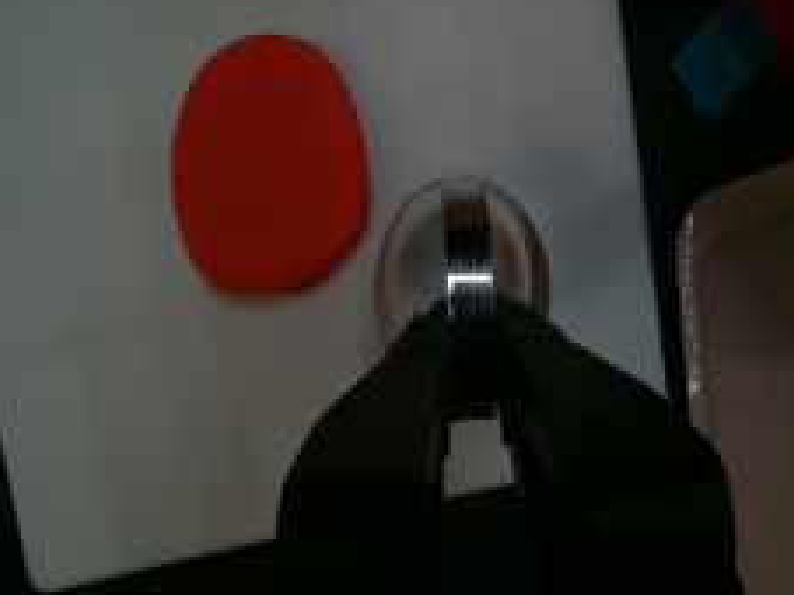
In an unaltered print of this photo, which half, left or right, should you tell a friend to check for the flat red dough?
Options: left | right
left
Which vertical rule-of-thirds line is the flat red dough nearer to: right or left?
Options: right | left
left
